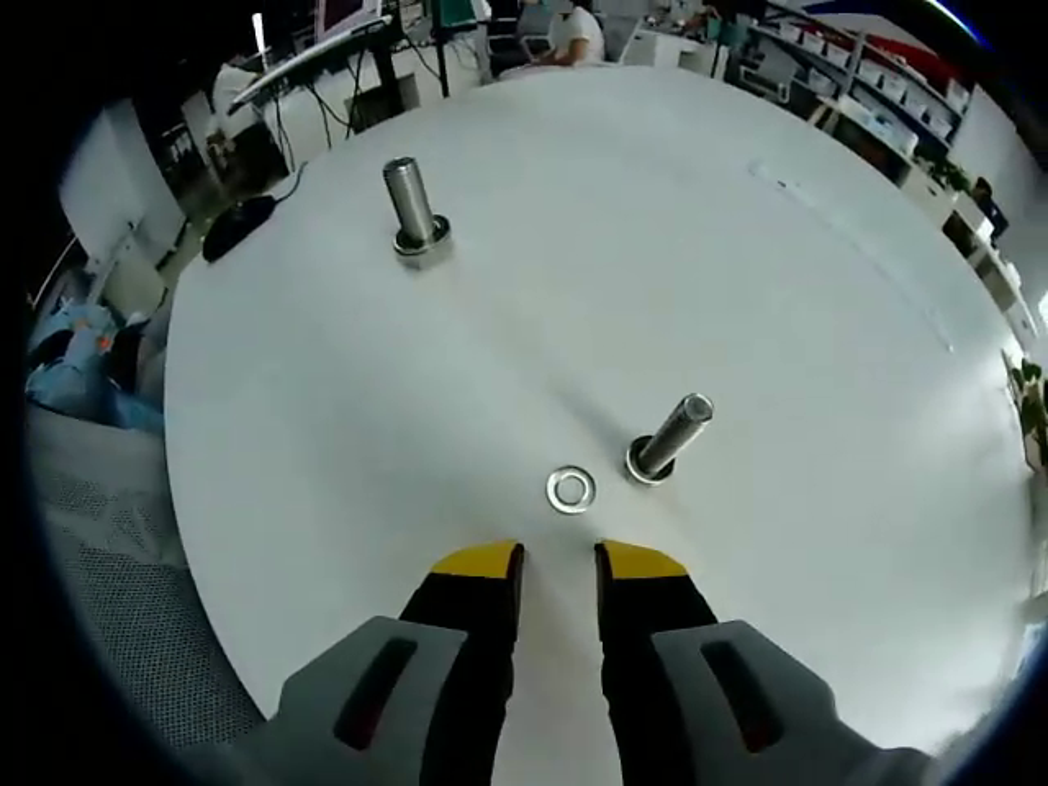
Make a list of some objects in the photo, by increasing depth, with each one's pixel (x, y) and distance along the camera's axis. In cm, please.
1. silver metal bolt: [650, 459], 11.5 cm
2. metal washer: [637, 446], 13.1 cm
3. metal washer: [552, 483], 13.4 cm
4. silver metal bolt: [421, 230], 17.2 cm
5. metal washer: [403, 243], 17.8 cm

